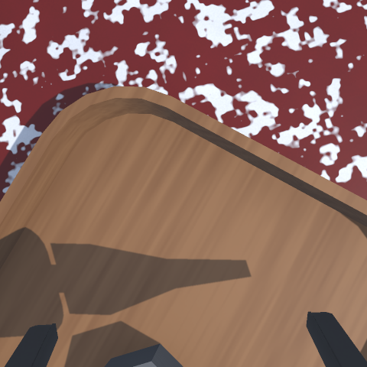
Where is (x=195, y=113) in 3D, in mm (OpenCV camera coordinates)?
(5, -28, 142)

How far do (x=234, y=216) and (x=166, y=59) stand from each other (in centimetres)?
8.1

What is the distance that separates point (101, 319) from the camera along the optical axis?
15.6 centimetres

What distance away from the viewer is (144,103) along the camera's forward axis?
0.495ft

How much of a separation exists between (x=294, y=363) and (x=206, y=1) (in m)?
0.169

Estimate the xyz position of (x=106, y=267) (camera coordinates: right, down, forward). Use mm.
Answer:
(-34, 37, 159)

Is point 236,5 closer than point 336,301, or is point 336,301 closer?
point 336,301

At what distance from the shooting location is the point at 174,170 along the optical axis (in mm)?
161

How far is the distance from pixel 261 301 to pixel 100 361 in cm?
7.4

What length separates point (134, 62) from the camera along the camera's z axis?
17.2 cm

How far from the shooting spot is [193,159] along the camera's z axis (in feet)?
0.527

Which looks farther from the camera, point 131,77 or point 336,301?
point 131,77

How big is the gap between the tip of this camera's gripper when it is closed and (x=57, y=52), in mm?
140

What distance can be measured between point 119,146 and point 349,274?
11.5cm

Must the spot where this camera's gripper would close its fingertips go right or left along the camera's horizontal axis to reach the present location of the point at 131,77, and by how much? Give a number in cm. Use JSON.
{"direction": "left", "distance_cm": 2.5}

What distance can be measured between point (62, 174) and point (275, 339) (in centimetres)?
11.9

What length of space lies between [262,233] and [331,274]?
3.3cm

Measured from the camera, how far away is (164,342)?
0.501 feet

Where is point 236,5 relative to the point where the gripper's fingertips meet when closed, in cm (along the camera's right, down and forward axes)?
(2.5, -13.3, 5.1)

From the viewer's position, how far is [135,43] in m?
0.173

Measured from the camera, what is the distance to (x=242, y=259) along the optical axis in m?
0.153

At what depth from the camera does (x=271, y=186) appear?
0.511 feet

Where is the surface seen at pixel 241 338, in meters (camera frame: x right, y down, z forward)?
(0.024, 0.065, 0.150)
